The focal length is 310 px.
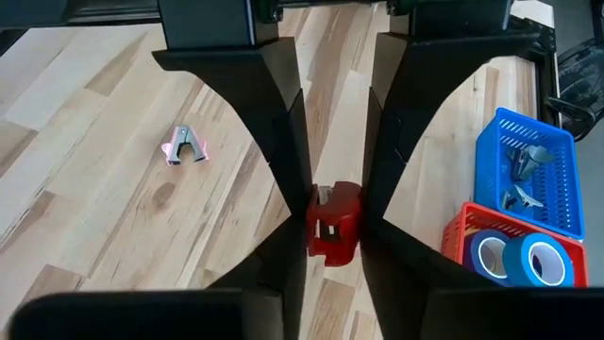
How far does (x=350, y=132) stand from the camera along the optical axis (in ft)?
1.364

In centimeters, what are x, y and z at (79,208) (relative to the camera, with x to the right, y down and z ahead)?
(-24.0, 4.0, 31.6)

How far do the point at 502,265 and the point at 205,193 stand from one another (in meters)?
0.335

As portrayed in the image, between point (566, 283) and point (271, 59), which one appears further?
point (566, 283)

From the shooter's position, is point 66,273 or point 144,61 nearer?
point 66,273

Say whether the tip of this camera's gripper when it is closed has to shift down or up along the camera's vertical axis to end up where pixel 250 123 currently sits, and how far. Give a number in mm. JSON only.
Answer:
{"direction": "up", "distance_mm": 33}

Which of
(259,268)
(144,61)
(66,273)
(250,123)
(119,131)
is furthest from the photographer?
(144,61)

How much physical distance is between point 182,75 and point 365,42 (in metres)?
0.285

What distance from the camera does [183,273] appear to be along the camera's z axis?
0.311 meters

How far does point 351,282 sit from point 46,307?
1.094ft

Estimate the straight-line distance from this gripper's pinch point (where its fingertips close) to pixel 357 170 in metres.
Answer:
0.291

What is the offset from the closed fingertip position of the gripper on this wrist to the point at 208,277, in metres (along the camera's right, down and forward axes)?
(-0.114, 0.093, 0.205)

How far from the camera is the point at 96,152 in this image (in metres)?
0.341

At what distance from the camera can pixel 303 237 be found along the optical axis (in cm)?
8.5

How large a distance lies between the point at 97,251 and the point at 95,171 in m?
0.089

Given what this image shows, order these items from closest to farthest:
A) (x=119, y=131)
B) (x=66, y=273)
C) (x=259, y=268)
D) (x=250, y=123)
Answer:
(x=259, y=268) → (x=250, y=123) → (x=66, y=273) → (x=119, y=131)

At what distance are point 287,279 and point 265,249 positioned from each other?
1.4cm

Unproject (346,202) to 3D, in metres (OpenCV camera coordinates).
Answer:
(0.013, 0.011, 0.105)

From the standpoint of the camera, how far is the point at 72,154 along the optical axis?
335 mm

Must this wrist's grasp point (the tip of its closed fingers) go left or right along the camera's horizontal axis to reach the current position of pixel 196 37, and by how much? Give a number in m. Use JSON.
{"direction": "left", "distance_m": 0.038}

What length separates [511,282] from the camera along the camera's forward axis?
1.036 feet

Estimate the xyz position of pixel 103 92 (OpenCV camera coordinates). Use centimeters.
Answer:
(-25.2, -9.6, 37.0)

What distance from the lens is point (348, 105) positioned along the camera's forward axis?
1.419ft

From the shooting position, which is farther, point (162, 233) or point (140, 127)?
point (140, 127)

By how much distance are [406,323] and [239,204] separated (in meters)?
0.299

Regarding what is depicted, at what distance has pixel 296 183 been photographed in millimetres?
106

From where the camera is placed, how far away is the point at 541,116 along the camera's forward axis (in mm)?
490
